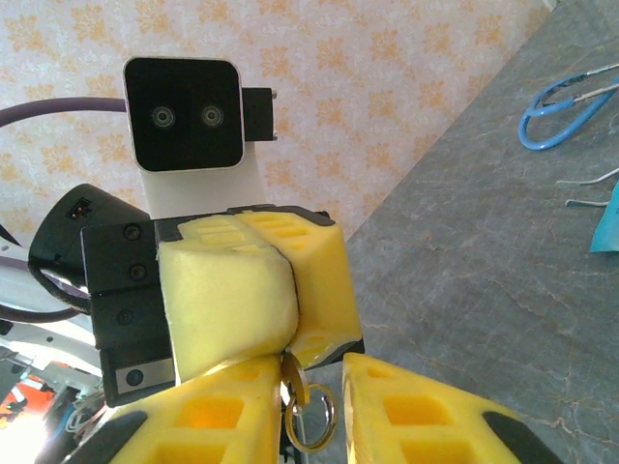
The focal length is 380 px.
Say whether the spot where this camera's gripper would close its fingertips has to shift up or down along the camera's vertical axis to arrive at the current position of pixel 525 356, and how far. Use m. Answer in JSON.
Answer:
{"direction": "down", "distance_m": 0.068}

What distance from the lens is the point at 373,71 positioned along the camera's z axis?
65.1 cm

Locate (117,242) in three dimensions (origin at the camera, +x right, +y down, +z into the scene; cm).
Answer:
(-7.2, 0.5, 13.8)

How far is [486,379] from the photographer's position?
31.7 centimetres

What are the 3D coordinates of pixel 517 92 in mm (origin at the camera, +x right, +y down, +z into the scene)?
(288, -192, 528)

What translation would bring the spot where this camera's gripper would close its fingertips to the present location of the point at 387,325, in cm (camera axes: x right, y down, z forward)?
(8.9, 8.2, 36.5)

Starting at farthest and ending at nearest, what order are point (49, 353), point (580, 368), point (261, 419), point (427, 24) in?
point (427, 24) > point (49, 353) > point (580, 368) > point (261, 419)

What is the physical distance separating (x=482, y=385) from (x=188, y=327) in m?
0.309

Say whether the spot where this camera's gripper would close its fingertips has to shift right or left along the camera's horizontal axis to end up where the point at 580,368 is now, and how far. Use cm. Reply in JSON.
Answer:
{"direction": "right", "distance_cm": 19.0}

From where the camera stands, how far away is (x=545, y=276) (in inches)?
12.94

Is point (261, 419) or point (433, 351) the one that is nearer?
point (261, 419)

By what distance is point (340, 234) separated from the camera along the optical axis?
0.104 metres

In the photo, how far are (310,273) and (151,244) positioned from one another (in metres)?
0.087

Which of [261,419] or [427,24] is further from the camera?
[427,24]

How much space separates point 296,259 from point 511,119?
52.3 centimetres

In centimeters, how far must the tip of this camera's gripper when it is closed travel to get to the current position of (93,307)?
9.1

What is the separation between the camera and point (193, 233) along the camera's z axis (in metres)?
0.107

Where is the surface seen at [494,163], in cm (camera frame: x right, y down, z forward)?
(22.9, -8.2, 47.5)

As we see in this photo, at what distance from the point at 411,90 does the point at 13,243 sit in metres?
0.616

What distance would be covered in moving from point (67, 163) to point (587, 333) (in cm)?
73.6

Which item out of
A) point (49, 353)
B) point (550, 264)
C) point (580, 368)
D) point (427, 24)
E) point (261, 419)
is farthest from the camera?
point (427, 24)

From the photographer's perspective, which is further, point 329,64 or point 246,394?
point 329,64

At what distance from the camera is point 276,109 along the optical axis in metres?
0.652

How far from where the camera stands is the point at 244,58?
61.6 centimetres

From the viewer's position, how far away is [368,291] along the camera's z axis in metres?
0.530

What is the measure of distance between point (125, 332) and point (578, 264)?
338 millimetres

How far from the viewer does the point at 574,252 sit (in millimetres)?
321
